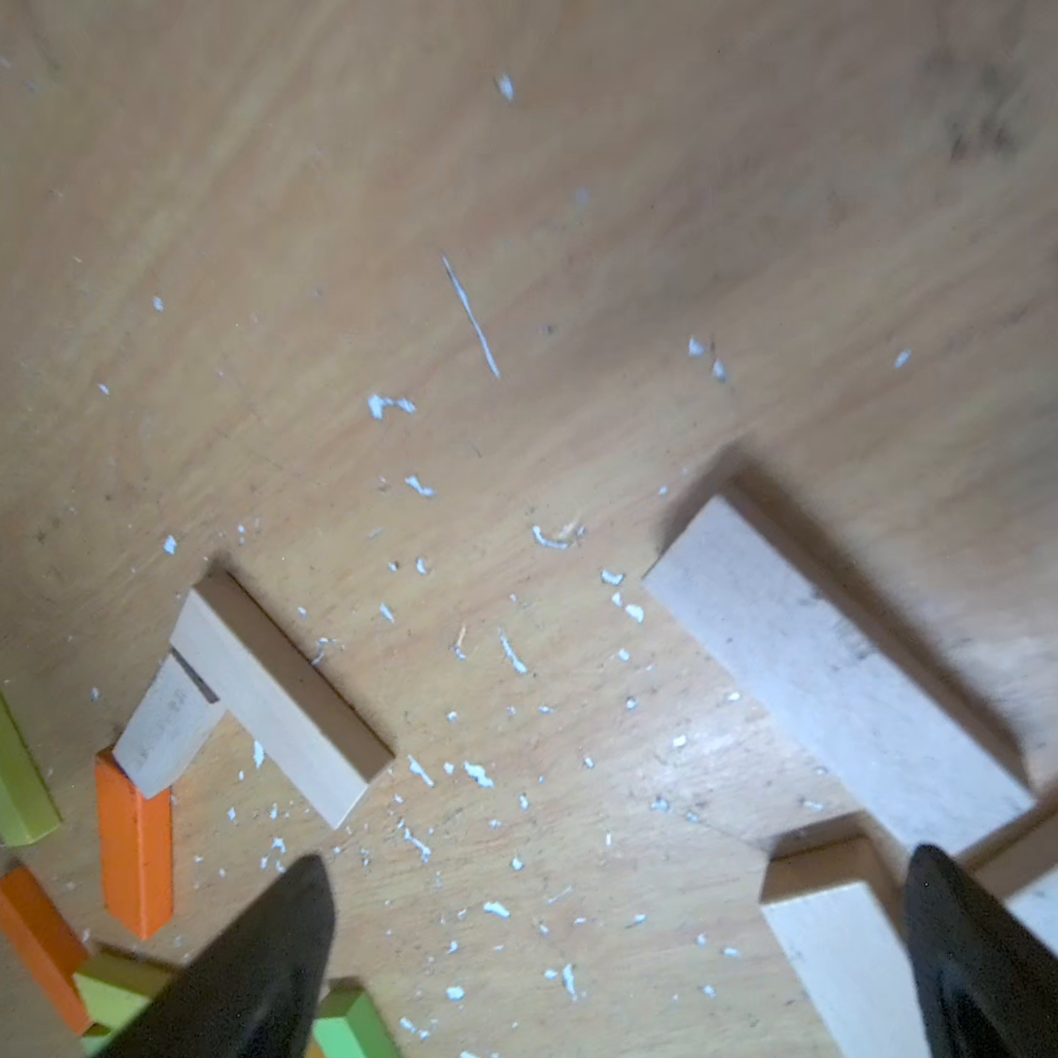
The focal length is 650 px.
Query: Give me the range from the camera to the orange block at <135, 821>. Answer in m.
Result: roughly 0.277m
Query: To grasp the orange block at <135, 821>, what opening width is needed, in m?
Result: roughly 0.033m
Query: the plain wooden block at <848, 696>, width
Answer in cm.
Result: roughly 2.8cm
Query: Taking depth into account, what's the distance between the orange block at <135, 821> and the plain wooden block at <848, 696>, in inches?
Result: roughly 11.7in
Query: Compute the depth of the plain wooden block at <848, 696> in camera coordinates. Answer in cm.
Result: roughly 14.1cm
